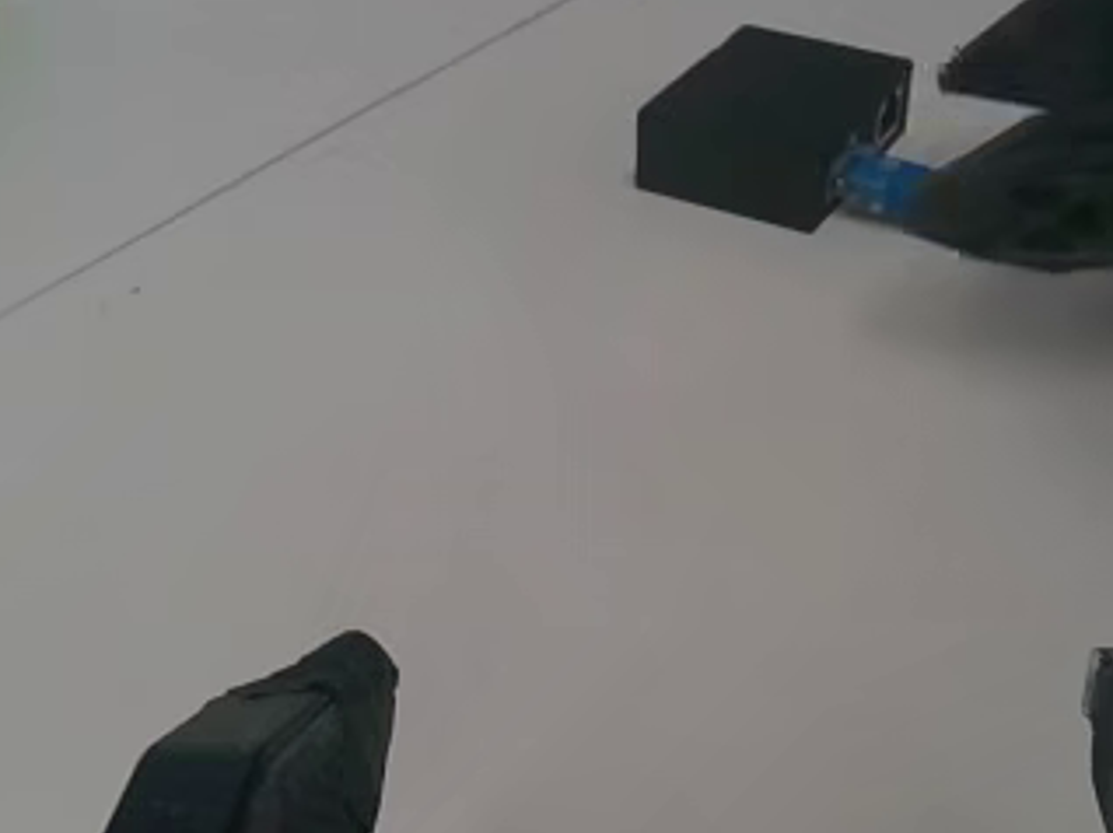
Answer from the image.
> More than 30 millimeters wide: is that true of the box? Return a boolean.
true
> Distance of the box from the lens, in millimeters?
about 297 millimeters
